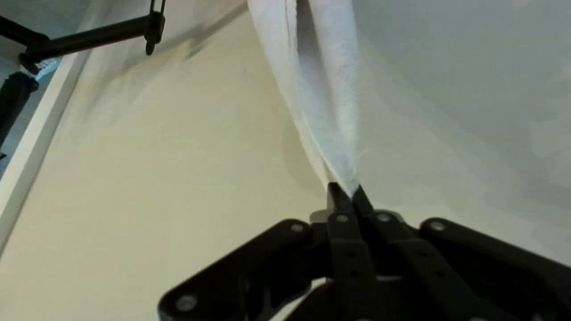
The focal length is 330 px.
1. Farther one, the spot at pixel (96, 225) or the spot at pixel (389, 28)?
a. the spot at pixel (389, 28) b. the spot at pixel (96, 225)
b.
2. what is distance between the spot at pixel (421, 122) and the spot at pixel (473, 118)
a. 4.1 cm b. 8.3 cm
a.
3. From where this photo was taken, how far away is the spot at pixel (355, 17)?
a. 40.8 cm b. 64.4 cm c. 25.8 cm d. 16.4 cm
a.
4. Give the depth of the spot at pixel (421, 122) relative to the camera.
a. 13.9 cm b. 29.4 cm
b.
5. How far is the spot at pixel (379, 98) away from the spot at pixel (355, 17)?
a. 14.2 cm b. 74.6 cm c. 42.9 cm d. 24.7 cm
a.
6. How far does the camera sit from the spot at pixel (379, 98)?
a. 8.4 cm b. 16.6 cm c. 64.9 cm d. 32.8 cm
d.
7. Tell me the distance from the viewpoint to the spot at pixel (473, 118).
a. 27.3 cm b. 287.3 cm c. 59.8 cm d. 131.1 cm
a.
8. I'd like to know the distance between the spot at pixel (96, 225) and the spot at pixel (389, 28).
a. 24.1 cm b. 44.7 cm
b.
